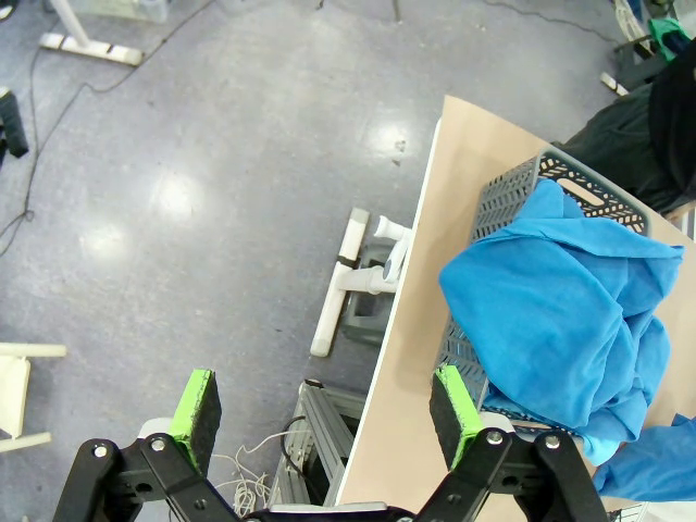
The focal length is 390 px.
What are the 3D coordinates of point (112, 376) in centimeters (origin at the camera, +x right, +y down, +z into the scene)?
(-80.1, 38.6, 113.0)

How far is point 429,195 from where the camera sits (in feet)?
1.537

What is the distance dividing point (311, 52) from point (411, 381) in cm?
128.4

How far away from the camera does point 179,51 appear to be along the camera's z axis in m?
1.214

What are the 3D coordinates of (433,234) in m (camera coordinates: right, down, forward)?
(0.101, -0.034, 0.468)

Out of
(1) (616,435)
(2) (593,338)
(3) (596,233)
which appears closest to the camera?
(2) (593,338)

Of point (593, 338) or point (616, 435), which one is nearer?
point (593, 338)

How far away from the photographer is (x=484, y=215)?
45.6cm

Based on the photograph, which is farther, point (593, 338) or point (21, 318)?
point (21, 318)

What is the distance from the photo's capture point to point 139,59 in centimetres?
116.6

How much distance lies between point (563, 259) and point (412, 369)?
22.9cm

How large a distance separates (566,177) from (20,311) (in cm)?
159.4

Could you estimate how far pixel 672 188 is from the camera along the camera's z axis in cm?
65.8

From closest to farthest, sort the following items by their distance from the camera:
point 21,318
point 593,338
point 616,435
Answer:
point 593,338, point 616,435, point 21,318

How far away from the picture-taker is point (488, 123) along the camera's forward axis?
493 mm

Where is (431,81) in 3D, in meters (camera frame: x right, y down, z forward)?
(0.324, -0.720, 1.432)

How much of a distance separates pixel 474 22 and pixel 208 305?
5.323ft

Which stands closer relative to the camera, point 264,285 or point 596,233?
point 596,233

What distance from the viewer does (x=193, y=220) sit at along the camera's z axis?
1.217 m

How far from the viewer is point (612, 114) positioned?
0.726m

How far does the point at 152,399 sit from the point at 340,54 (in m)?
1.407

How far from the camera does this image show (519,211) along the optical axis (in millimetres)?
346

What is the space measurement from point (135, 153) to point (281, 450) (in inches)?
44.93
